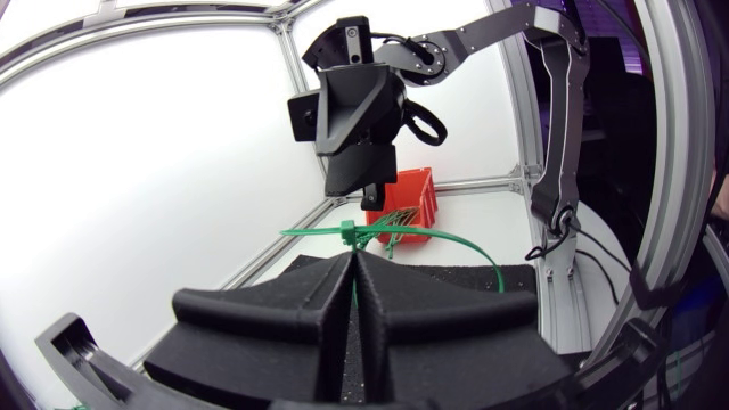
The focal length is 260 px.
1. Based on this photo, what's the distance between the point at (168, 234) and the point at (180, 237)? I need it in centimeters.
4 cm.
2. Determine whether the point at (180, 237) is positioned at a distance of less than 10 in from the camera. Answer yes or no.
No.
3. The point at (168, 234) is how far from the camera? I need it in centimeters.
50 cm.
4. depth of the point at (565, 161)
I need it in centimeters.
25 cm.
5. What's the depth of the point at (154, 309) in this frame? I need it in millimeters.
427 mm.
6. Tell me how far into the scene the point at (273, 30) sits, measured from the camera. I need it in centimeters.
83 cm.
